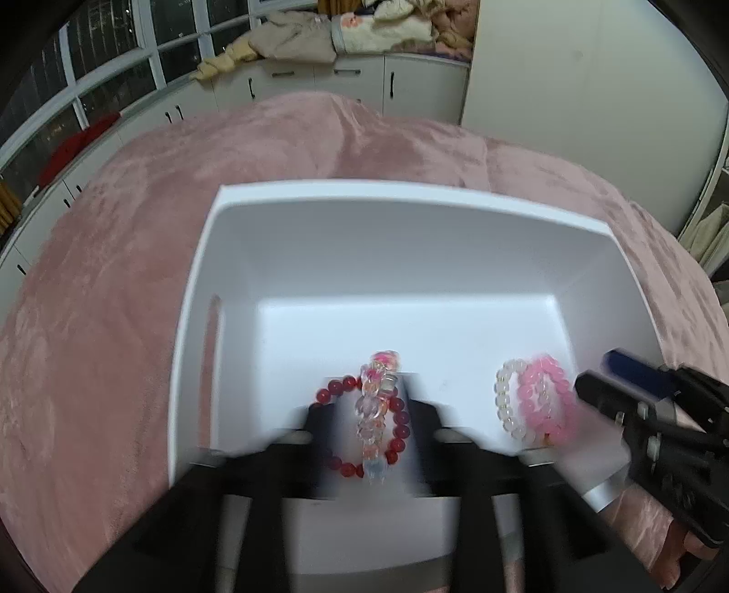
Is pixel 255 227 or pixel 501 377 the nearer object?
pixel 255 227

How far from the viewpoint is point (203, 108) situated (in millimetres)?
1116

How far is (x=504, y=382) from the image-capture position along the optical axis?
0.20 m

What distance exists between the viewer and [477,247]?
17.3 cm

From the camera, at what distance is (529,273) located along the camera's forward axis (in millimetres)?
204

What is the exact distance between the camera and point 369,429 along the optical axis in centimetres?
17.3

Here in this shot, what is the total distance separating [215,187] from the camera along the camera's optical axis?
238 millimetres

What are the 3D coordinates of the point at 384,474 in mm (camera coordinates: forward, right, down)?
(163, 12, 106)

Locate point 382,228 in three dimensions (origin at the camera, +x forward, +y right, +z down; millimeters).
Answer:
(154, 9, -48)

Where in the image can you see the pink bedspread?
(114, 273)

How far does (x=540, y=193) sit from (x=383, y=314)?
0.31 metres

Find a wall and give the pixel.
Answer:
[569, 91]

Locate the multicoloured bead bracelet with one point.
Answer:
(375, 410)

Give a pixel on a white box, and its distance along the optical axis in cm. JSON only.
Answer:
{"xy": [410, 195], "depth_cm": 13.8}

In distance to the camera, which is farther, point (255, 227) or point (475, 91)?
point (475, 91)

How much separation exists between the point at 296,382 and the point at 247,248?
3.77 inches

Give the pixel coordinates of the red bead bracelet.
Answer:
(337, 392)

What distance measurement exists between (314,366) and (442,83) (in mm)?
1326

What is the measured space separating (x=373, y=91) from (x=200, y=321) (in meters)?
1.41

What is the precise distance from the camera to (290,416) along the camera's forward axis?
0.17 metres

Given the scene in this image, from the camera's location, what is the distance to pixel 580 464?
0.521ft

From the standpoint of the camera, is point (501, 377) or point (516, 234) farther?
point (501, 377)
